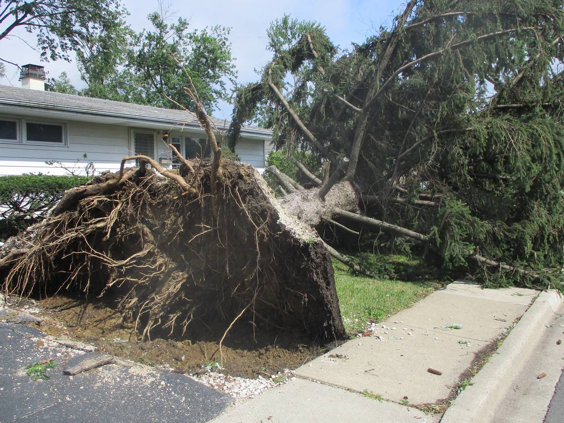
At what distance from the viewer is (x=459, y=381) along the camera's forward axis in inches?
155

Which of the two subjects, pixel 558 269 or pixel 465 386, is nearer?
pixel 465 386

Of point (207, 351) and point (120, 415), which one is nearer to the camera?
point (120, 415)

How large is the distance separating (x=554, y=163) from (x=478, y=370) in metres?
4.48

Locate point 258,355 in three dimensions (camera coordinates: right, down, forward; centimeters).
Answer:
(-22, 134, 448)

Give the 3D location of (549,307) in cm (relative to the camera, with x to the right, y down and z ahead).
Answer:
(350, 125, 630)

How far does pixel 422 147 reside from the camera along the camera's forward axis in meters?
7.86

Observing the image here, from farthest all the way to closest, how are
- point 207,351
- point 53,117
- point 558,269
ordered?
1. point 53,117
2. point 558,269
3. point 207,351

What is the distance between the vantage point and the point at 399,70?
25.4 feet

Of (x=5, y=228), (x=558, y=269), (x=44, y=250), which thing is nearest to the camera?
(x=44, y=250)

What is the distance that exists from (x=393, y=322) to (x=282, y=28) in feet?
61.6

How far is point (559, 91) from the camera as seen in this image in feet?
27.8

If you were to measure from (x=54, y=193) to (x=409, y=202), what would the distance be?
270 inches

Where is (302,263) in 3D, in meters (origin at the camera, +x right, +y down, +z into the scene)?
(0.19, 0.48, 4.41)

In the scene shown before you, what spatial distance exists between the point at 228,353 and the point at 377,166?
18.0 feet

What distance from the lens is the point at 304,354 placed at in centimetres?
451

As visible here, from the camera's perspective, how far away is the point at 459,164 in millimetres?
7586

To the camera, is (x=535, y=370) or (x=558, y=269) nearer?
(x=535, y=370)

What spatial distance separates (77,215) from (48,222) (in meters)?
0.42

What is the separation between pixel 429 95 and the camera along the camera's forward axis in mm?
7880

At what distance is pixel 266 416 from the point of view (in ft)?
10.8

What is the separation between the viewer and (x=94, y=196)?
5.31 m

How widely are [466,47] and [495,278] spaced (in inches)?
141
